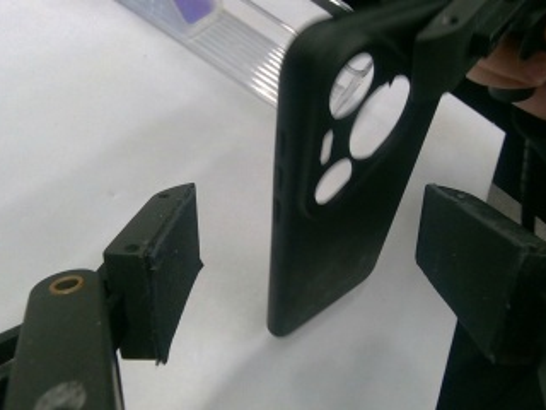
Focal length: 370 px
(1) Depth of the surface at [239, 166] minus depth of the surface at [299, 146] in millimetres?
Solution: 186
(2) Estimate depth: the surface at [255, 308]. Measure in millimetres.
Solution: 232
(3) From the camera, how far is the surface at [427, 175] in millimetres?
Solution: 372
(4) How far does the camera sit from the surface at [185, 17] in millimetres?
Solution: 372
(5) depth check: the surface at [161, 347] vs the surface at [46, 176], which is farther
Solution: surface at [46, 176]
